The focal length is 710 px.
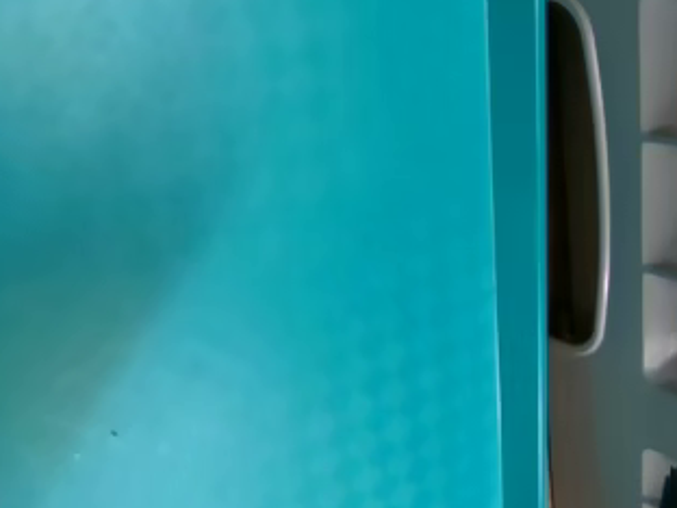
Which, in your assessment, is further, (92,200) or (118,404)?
(118,404)

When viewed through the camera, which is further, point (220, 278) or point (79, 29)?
point (220, 278)

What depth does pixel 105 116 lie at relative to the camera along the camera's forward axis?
208 mm

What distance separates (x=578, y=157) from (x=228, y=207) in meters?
0.139

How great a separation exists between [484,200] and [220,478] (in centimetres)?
15.1

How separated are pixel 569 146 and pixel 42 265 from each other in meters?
0.198

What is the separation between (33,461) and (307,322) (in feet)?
0.340

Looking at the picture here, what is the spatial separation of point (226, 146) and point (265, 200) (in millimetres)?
24

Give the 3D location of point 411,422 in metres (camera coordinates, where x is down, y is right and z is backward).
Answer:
(0.072, 0.031, -0.306)

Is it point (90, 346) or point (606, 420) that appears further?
point (606, 420)

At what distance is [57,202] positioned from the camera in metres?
0.208

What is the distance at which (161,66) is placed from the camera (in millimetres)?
211

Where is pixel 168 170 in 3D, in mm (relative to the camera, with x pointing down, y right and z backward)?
(-26, -54, -222)

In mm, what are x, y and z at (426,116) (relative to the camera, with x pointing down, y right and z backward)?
(-52, 33, -264)

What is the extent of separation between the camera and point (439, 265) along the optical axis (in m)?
0.288

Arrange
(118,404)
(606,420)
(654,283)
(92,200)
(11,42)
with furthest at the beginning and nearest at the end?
(606,420) > (654,283) > (118,404) > (92,200) > (11,42)

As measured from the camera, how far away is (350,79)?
0.244 metres

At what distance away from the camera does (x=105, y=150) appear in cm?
21.1

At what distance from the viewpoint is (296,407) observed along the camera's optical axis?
0.897 feet

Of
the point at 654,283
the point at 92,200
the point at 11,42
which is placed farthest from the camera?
the point at 654,283

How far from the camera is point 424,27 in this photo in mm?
252

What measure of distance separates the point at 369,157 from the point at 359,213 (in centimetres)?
2.1

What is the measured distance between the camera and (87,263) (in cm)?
21.8
